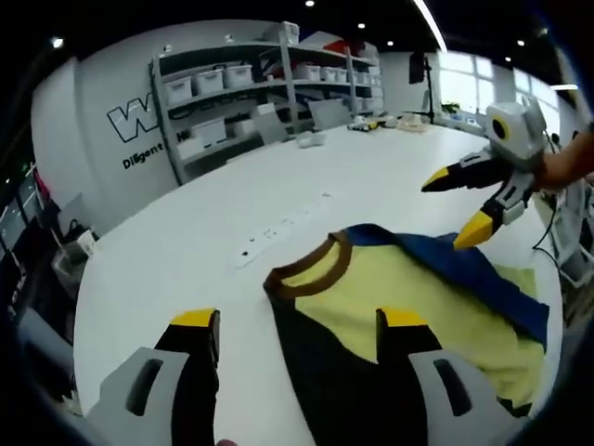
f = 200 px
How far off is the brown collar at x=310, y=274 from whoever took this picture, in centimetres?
It's 26.1 cm away.
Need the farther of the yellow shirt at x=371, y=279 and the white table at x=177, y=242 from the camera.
I think the white table.
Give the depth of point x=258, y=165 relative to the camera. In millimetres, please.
Roughly 719 mm from the viewpoint.
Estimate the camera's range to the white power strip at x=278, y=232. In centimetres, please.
Estimated at 35.5 cm.
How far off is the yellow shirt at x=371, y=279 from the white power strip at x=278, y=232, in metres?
Looks like 0.185 m.
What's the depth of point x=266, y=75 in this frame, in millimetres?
2295 mm.
